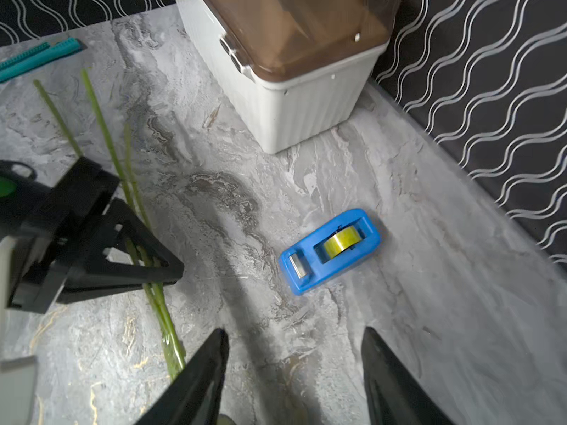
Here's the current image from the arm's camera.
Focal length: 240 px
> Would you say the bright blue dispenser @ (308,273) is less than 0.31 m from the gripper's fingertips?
yep
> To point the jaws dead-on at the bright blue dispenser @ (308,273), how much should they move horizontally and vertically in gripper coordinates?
right: 0.012 m, then down: 0.090 m
